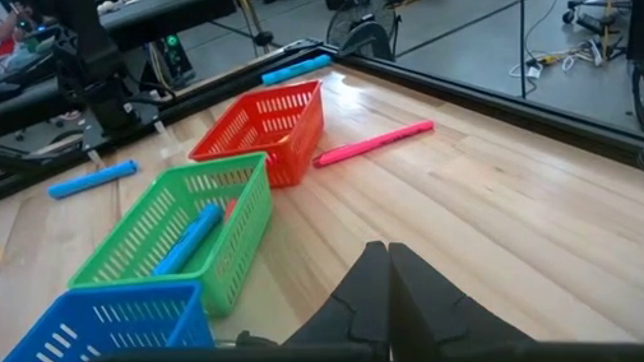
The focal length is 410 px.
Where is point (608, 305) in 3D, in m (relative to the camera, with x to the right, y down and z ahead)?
(0.166, 0.072, 0.225)

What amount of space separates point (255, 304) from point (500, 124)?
29.7cm

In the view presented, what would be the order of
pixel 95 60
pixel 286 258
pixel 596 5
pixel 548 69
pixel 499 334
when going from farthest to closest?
pixel 596 5, pixel 548 69, pixel 95 60, pixel 286 258, pixel 499 334

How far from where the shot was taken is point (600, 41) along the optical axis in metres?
2.401

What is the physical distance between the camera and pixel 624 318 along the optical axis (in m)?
0.216

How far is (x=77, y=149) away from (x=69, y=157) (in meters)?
0.016

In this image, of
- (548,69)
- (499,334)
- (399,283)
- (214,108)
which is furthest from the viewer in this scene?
(548,69)

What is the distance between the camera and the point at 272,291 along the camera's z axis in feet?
1.033

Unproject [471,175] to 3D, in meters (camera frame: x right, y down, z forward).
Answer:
(0.133, -0.005, 0.359)

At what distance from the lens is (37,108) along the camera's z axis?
36.50 inches

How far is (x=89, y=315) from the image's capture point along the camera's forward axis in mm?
292

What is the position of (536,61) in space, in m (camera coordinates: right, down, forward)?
(1.305, -0.725, 2.437)

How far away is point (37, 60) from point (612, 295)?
1.255 meters

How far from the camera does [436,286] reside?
3.01 inches

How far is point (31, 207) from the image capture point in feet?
1.947

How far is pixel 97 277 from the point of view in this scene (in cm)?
31.5

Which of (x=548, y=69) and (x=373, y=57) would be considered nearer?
(x=373, y=57)

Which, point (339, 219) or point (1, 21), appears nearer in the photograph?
point (339, 219)

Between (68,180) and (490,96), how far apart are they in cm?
60.0

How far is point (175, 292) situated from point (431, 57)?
3.113 metres

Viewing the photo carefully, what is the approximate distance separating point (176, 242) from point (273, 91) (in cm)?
22.4

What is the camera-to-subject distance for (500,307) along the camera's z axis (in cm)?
24.5

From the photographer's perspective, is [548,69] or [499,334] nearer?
[499,334]
